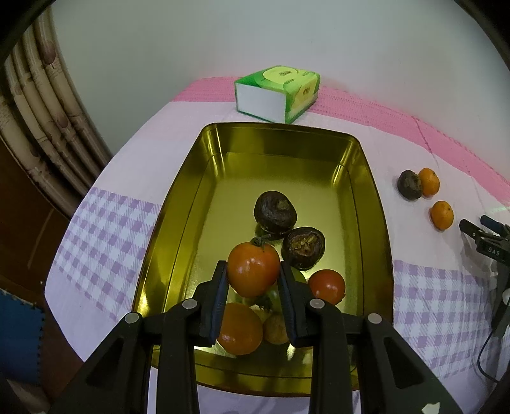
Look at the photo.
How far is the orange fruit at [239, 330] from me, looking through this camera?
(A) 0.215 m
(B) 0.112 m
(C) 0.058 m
(B) 0.112 m
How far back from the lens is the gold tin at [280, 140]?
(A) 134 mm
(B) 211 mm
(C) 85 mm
(B) 211 mm
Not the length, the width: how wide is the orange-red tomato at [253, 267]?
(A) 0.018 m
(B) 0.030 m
(B) 0.030 m
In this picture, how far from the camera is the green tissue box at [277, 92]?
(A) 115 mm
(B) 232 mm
(B) 232 mm
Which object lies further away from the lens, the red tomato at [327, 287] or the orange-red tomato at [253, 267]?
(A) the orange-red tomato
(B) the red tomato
(B) the red tomato
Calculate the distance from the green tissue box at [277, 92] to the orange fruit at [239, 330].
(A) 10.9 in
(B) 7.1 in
(A) 10.9 in
